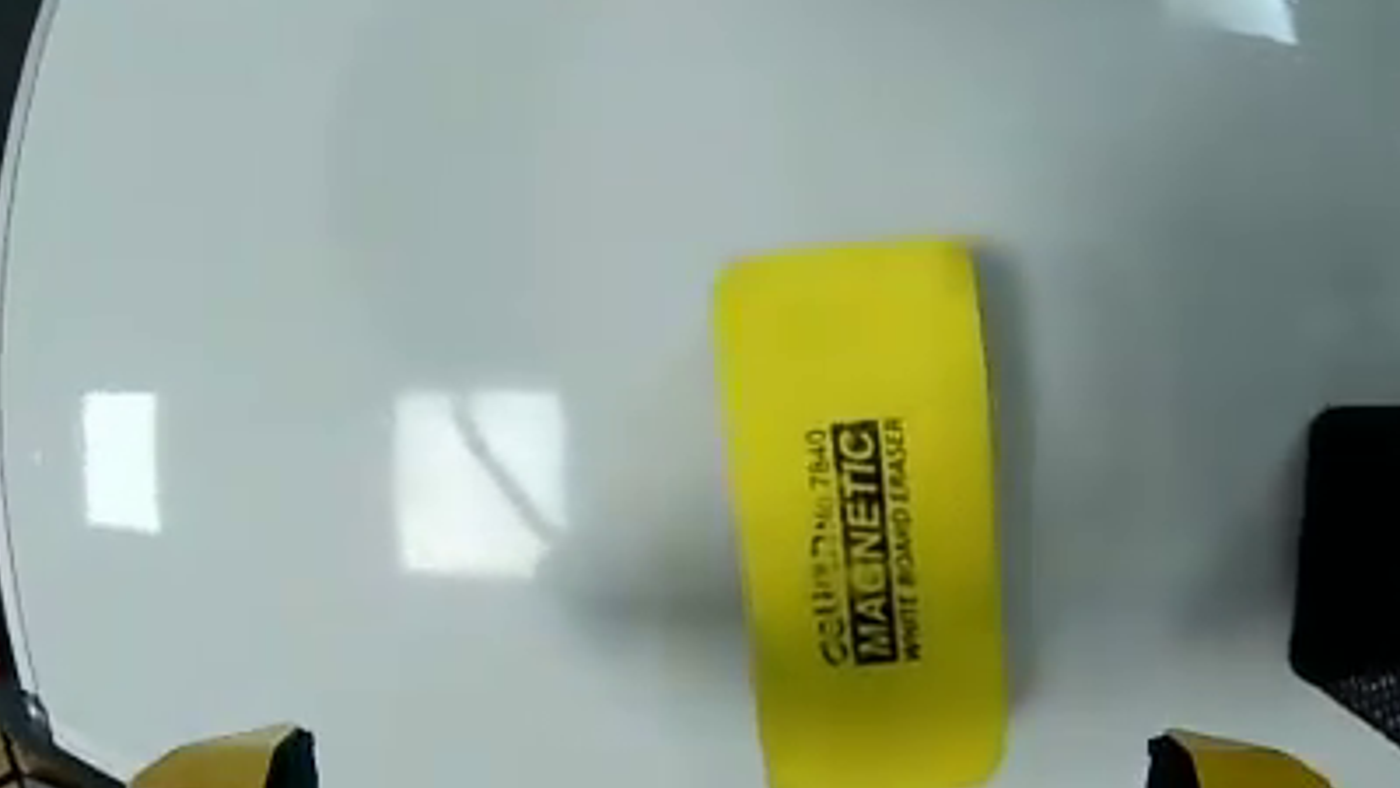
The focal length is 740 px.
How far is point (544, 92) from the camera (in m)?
0.16
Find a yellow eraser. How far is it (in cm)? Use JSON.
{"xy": [848, 348], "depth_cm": 13.0}
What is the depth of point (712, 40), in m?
0.15
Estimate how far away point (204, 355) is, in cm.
17.5
